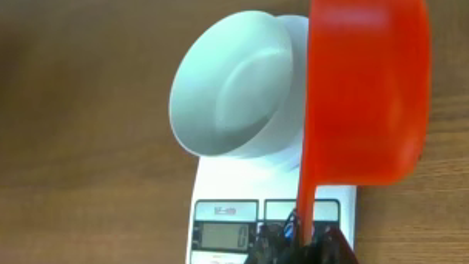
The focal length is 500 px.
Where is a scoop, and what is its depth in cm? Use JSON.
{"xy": [367, 19], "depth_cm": 9.5}
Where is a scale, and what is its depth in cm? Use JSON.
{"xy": [244, 193], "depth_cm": 40.9}
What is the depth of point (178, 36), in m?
0.58
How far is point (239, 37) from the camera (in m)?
0.42
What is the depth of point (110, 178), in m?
0.54
